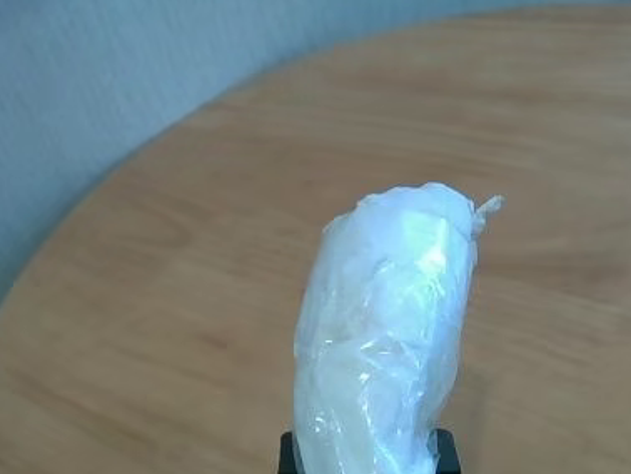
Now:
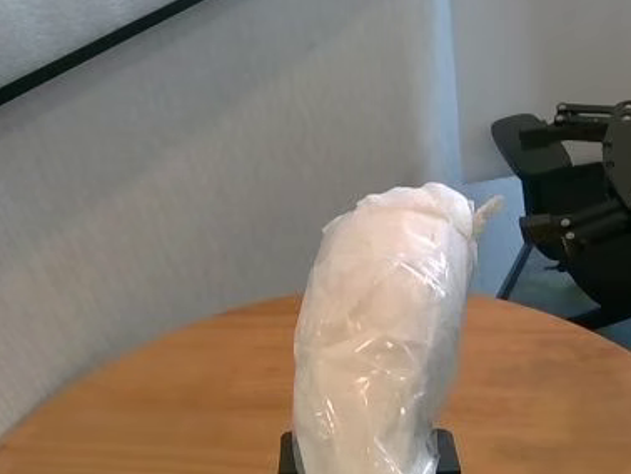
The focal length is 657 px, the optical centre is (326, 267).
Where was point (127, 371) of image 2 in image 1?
[349, 56]
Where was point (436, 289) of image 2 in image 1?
moved
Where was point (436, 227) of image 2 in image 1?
moved
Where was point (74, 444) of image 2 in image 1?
[292, 109]
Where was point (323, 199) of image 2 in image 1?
out of view
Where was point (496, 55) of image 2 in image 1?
out of view
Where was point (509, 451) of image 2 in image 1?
out of view
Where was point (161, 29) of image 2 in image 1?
out of view
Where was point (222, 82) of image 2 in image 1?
out of view
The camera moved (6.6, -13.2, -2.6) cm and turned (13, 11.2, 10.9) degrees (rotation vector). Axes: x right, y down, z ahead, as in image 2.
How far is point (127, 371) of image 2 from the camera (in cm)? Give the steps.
In image 1: (349, 56)
Lens distortion: small
Corrected for the turn = (349, 56) rotated by (-13, -11.2, -10.9) degrees = (196, 221)
Parallax in y = 221 - 371 = -150 px
Pixels from centre = 221 - 267 = -46 px
Depth = (focal length * move down - pixels from centre * move ahead) / parallax = (657 * (-13.2) - (-46) * (-2.6)) / (-150) = (-8672.4 - 119.6) / (-150) = -8792 / (-150) = 58.6 cm
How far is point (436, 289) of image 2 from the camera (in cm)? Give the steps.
In image 1: it moved, so can't triangulate
Depth by eye ≈ 16.6 cm
